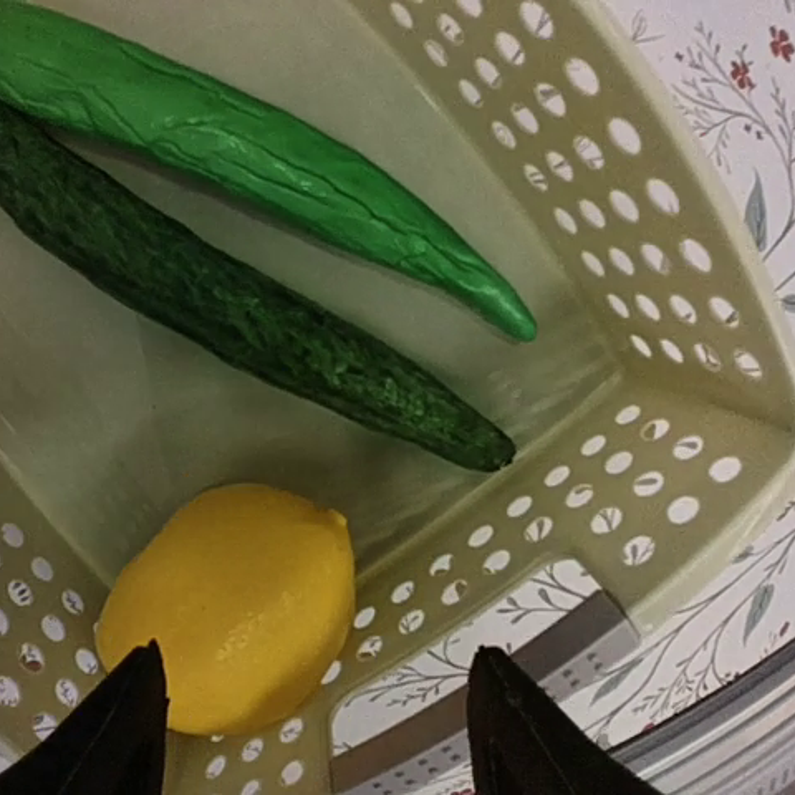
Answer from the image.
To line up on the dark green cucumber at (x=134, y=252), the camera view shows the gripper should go up.
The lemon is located 4 cm from the end effector's fingertips.
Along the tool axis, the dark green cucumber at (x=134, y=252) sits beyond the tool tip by 8 cm.
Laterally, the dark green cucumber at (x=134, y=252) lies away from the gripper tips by 5 cm left.
